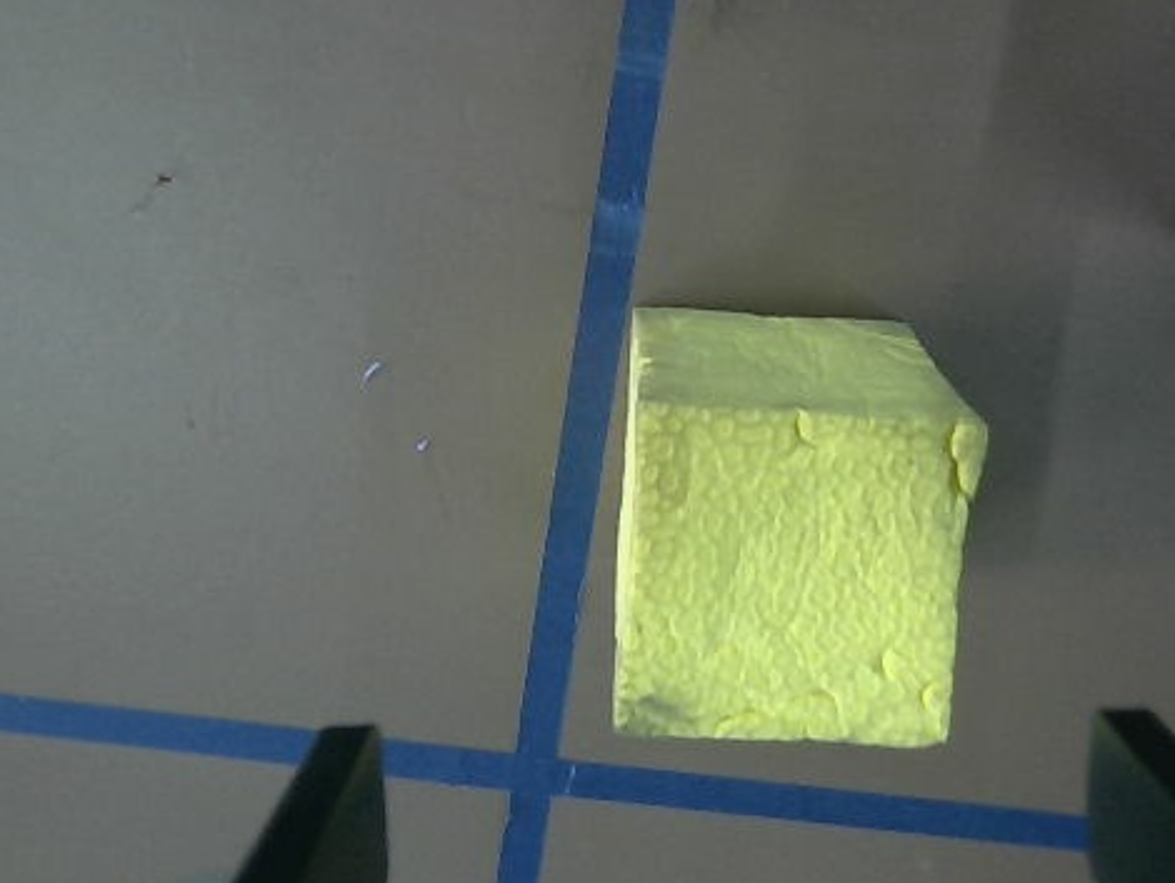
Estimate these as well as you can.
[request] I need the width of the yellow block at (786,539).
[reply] around 2.2 in
